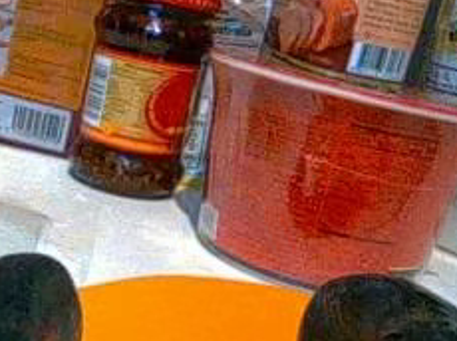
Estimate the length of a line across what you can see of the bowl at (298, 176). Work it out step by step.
Physical size ≈ 9.9 cm
Edge pixels: (208, 157), (445, 208)
Size in pixels = √((445 - 208)² + (208 - 157)²) = 242 px
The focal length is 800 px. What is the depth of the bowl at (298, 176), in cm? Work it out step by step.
Depth = focal length × physical size / size in pixels = 800 × 9.9 / 242 = 32.7 cm
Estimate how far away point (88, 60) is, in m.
0.442
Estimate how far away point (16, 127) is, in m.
0.457
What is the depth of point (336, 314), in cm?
9.4
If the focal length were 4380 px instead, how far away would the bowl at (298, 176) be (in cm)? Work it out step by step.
Depth = focal length × physical size / size in pixels = 4380 × 9.9 / 242 = 179.2 cm
